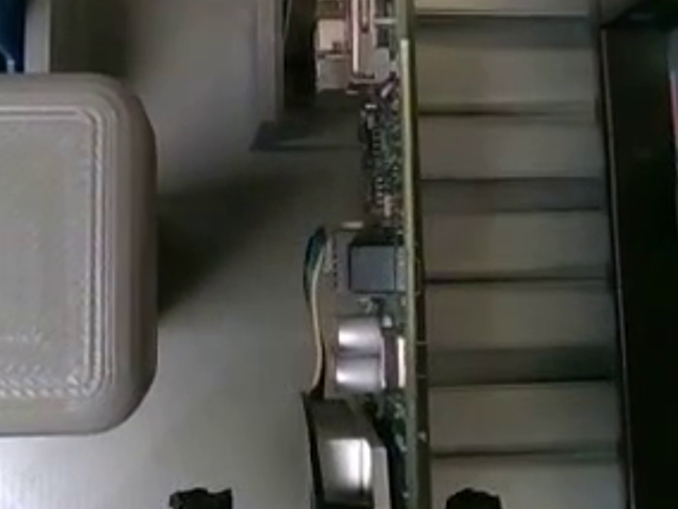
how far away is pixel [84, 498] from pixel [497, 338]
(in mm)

100mm

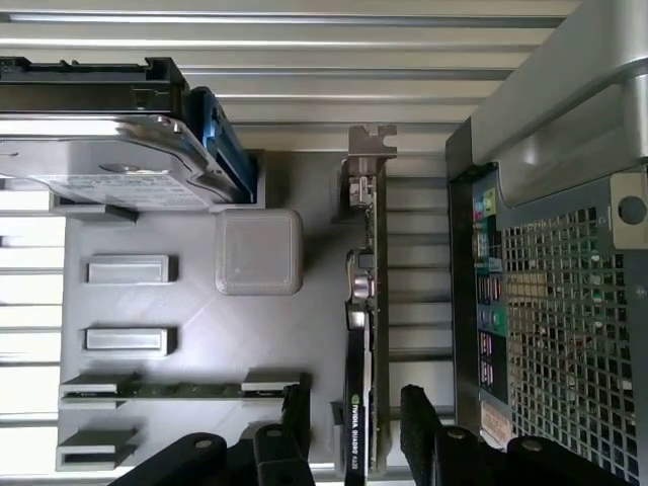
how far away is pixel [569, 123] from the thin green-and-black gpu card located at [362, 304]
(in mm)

119mm

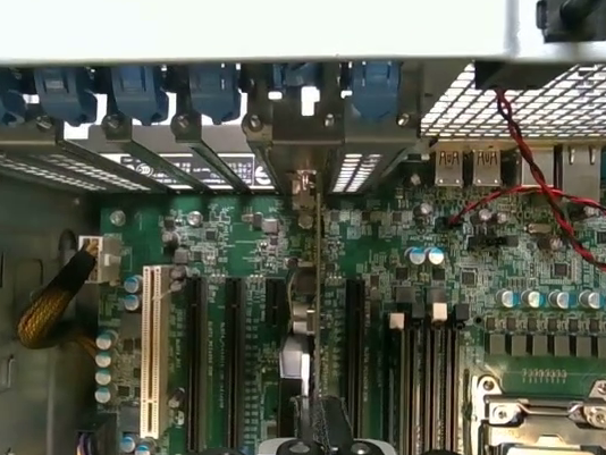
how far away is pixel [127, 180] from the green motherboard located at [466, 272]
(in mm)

171mm

